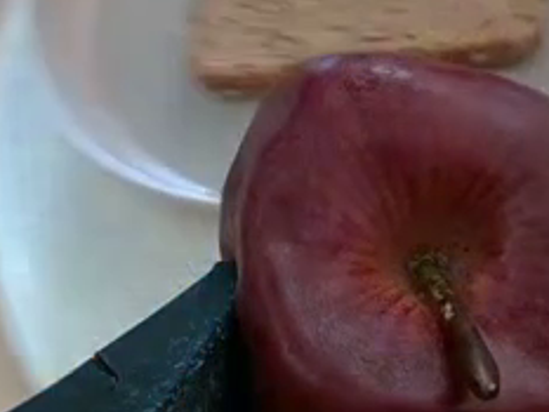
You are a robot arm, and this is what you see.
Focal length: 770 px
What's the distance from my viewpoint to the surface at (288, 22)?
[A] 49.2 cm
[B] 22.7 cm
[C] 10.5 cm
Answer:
B
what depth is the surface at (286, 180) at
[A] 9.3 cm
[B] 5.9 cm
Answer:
A
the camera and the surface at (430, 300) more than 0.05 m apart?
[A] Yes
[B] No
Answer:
A
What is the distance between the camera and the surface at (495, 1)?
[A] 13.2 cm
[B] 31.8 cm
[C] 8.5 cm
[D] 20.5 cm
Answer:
D
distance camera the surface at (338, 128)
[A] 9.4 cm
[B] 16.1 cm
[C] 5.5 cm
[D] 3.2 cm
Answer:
A
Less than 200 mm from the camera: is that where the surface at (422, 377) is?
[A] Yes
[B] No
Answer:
A
